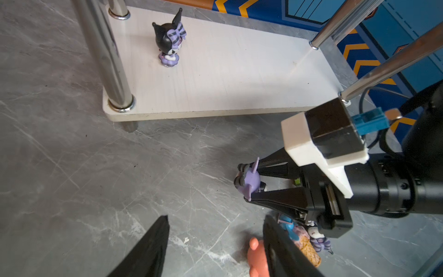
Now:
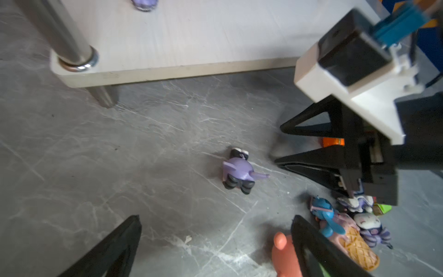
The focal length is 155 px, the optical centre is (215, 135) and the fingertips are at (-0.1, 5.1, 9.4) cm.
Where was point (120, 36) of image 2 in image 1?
[151, 86]
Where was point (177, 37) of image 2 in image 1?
[190, 88]
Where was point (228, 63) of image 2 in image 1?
[225, 110]
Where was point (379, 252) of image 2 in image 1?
[325, 257]
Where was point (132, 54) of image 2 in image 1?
[158, 100]
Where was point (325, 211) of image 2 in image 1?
[288, 223]
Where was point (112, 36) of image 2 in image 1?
[145, 85]
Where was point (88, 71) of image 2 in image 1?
[128, 112]
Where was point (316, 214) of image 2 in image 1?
[281, 226]
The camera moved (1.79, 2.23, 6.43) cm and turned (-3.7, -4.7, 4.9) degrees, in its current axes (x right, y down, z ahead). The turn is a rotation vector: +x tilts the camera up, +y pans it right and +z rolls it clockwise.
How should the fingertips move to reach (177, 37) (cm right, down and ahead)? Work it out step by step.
Match in image 1: (190, 88)
Lens distortion: small
With the camera's turn undone = (190, 88) rotated by (3.7, 4.7, -4.9) degrees = (198, 79)
Disparity in y = 79 − 37 = 42 px
Pixels from centre = 79 − 135 = -56 px
Depth = (focal length × move down − pixels from centre × move ahead) ÷ disparity = (155 × 2.23 − (-56) × 6.43) ÷ 42 = (345.65 − (-360.08)) ÷ 42 = 705.73 ÷ 42 = 16.8 cm
Right of the camera ≈ -4.2 cm
Down from the camera ≈ -9.9 cm
Offset = (right, down, depth) − fingertips = (-4.2, -9.9, 16.8) − (-0.1, 5.1, 9.4) = (-4.1, -15.0, 7.4) cm
If I closed now, would that point be between the fingertips? no
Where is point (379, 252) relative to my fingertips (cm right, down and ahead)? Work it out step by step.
Match in image 1: (325, 257)
Lens distortion: small
With the camera's turn undone = (325, 257) rotated by (3.7, 4.7, -4.9) degrees = (350, 239)
Disparity in x = 350 − 379 = -29 px
Pixels from centre = 350 − 215 = 135 px
Depth = (focal length × move right − pixels from centre × move ahead) ÷ disparity = (155 × 1.79 − 135 × 6.43) ÷ (-29) = (277.45 − 868.05) ÷ (-29) = -590.6 ÷ (-29) = 20.4 cm
Right of the camera ≈ 21.6 cm
Down from the camera ≈ 14.4 cm
Offset = (right, down, depth) − fingertips = (21.6, 14.4, 20.4) − (-0.1, 5.1, 9.4) = (21.7, 9.3, 11.0) cm
If I closed now, would that point be between the fingertips? no
